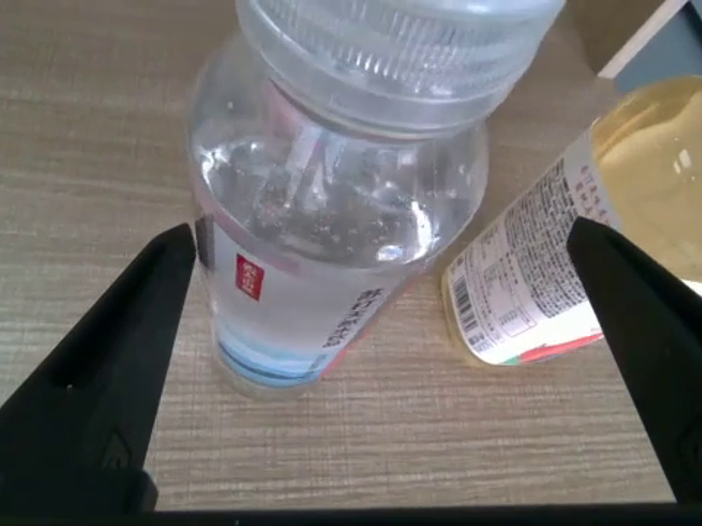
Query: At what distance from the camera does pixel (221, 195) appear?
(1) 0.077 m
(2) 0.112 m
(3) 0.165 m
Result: (1)
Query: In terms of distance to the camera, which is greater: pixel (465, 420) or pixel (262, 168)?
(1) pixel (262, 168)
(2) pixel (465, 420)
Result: (2)
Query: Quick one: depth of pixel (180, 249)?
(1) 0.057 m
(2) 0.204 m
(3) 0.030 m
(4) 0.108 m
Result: (4)
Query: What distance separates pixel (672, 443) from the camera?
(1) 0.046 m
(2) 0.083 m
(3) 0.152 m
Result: (2)
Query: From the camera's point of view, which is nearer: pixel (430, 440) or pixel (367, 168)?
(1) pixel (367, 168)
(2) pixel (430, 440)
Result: (1)
